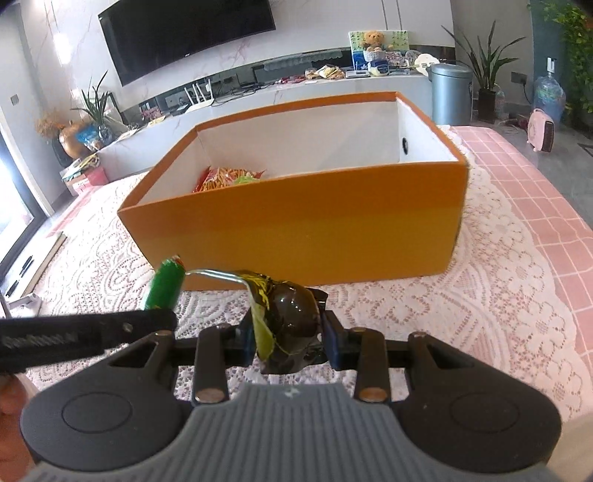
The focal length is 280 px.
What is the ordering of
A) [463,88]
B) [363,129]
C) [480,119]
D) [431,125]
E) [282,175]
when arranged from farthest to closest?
[480,119] > [463,88] > [282,175] > [363,129] > [431,125]

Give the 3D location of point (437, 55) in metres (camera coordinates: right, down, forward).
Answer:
(0.970, -1.311, 1.345)

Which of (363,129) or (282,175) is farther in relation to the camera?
(282,175)

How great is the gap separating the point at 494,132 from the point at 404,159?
31.8 centimetres

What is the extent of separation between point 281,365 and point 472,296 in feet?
0.618

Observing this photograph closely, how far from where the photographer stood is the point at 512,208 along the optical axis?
0.272 metres

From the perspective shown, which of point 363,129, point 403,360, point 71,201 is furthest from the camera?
point 71,201

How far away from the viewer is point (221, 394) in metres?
0.057

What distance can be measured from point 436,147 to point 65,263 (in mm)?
607

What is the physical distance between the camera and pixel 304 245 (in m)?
0.222

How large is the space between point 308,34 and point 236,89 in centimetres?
62.4

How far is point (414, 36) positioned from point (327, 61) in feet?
2.078

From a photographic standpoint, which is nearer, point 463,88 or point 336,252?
point 336,252

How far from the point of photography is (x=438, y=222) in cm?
19.3

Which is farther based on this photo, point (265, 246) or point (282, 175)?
point (282, 175)

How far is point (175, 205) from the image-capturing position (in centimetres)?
20.2

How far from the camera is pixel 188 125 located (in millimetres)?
1615

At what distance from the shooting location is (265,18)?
4.034 ft

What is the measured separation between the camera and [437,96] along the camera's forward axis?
124.2cm

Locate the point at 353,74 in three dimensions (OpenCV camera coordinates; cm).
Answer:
(36.1, -107.0, 142.8)

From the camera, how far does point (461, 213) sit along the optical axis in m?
0.185

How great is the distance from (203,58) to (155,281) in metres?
1.947

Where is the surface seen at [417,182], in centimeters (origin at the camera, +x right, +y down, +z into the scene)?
(8.4, -4.6, 17.2)
